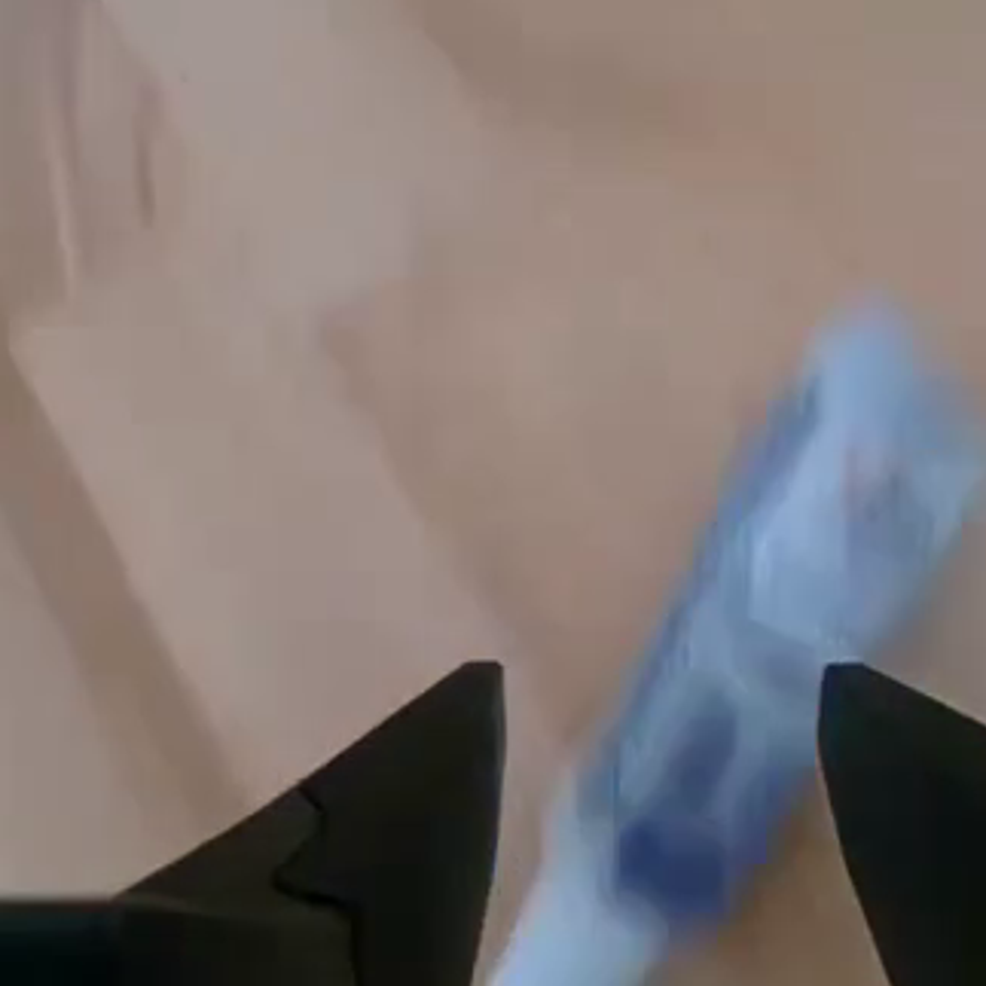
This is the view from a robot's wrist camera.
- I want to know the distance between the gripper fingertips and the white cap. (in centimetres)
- The white cap is 4.2 centimetres away.
